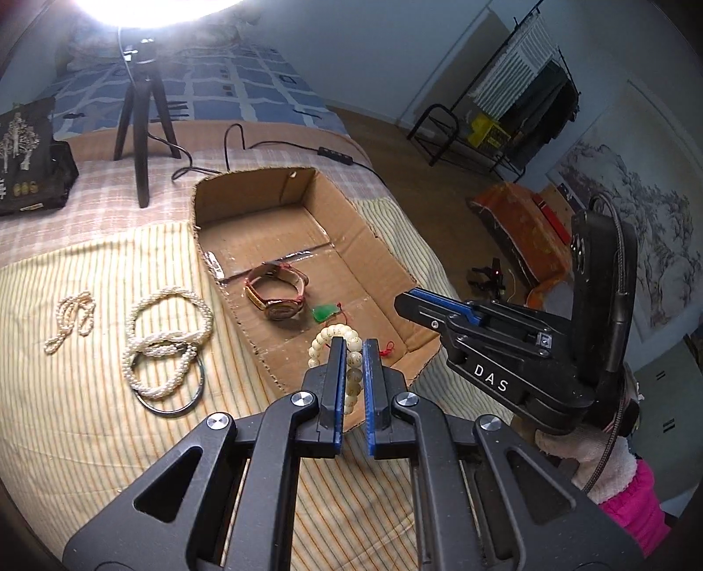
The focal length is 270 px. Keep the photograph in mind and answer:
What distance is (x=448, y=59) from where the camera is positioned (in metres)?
1.413

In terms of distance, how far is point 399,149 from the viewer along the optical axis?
157.4cm

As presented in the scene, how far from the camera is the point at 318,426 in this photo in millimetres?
70

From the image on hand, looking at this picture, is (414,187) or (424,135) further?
(424,135)

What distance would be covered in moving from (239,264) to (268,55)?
1.170 m

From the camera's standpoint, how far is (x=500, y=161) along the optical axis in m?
2.177

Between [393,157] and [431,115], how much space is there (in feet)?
2.327

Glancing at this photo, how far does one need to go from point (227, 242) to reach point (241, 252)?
2.0cm

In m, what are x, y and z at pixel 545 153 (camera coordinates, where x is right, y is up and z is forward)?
(2.219, 1.415, 2.279)

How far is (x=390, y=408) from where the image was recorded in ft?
0.255

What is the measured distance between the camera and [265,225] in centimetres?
30.5

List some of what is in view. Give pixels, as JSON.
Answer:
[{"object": "cream bead bracelet", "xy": [354, 343]}, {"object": "striped blanket", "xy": [88, 417]}]

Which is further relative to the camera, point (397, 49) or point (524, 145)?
point (524, 145)

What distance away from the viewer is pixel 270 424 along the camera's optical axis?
6.5 cm

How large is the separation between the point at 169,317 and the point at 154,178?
0.209 m

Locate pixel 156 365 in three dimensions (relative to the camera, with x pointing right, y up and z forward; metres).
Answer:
(-0.165, -0.074, 0.176)

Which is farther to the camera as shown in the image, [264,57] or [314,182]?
[264,57]

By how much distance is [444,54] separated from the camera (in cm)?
137.3
